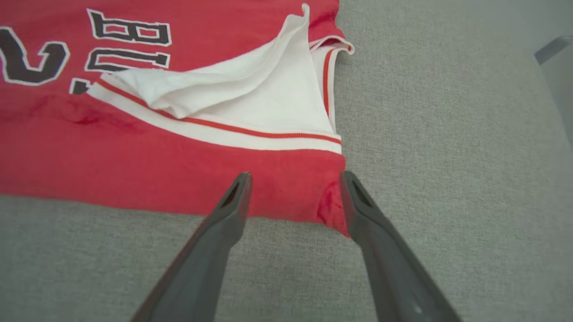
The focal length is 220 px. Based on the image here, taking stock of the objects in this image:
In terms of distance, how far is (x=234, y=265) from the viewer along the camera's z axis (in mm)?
132

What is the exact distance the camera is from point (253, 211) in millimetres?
135

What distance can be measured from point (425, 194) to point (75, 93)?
0.254m

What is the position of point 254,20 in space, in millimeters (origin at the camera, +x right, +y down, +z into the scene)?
(-26, -118, 183)

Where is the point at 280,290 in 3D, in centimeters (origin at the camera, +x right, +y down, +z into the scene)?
(-0.3, 7.8, 13.1)

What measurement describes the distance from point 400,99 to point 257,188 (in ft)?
0.483

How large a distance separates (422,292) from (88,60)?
0.229 meters

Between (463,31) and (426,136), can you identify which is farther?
(463,31)

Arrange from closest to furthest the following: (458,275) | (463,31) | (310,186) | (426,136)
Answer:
(310,186) → (458,275) → (426,136) → (463,31)

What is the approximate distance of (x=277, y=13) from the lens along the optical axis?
0.617ft

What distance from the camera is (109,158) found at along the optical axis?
130mm

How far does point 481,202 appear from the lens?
0.557ft

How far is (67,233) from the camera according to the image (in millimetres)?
123

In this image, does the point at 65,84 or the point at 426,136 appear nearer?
the point at 65,84

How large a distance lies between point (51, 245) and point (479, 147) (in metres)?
0.318

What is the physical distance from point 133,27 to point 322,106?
161 mm

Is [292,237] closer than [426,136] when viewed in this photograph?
Yes

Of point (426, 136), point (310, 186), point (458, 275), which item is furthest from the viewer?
point (426, 136)

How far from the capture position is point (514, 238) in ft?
0.544

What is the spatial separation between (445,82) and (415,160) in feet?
0.320

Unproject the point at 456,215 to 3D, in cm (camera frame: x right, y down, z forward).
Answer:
(12.9, 4.2, 16.3)

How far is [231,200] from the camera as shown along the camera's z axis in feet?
0.284

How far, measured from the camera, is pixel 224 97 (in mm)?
140
